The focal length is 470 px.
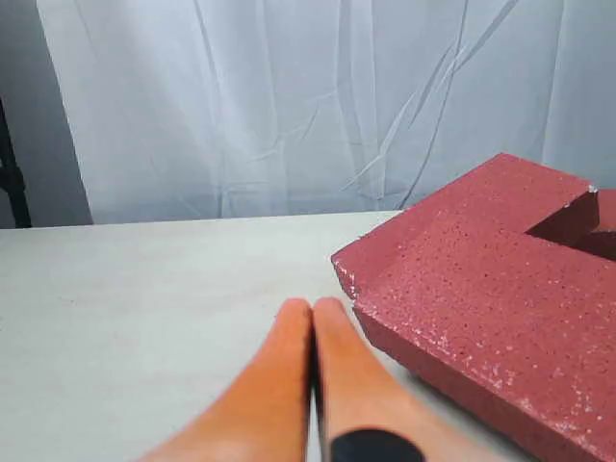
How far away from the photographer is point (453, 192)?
18.92 inches

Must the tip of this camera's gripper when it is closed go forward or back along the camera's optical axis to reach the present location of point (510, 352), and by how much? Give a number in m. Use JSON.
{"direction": "forward", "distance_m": 0.165}

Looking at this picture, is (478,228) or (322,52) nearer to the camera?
(478,228)

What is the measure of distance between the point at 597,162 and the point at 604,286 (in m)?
0.543

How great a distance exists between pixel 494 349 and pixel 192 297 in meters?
0.324

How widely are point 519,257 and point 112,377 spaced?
33.9 centimetres

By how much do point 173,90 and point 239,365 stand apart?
416 millimetres

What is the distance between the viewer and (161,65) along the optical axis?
65.3 centimetres

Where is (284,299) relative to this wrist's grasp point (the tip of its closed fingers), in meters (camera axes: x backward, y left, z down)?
(-0.381, 0.025, 0.063)

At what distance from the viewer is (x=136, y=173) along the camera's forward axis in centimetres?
71.4

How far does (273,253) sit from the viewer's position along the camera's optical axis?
23.56 inches

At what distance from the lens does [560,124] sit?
2.387 ft

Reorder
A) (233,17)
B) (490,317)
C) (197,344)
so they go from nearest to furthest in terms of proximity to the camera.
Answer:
1. (490,317)
2. (197,344)
3. (233,17)

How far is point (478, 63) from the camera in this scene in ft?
2.243

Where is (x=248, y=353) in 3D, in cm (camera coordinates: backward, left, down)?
(-42.4, 5.1, 12.8)

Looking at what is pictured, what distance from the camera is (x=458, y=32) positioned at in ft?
2.179

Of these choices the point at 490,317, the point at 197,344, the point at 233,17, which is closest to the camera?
the point at 490,317

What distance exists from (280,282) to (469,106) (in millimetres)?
400

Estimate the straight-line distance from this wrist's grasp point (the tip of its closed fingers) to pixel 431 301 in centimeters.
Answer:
23.1

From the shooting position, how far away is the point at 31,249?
2.056 feet

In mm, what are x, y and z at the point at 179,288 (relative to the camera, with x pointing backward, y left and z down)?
(-530, 142, 88)

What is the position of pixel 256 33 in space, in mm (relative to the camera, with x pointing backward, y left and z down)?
(-644, 67, -239)

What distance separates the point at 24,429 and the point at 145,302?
169 mm

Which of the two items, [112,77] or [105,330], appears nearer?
[105,330]

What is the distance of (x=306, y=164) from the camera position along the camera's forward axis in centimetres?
72.6

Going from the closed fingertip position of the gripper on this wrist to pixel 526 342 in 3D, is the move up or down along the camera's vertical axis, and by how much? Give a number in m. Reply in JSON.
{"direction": "down", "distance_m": 0.048}

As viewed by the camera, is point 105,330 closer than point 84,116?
Yes
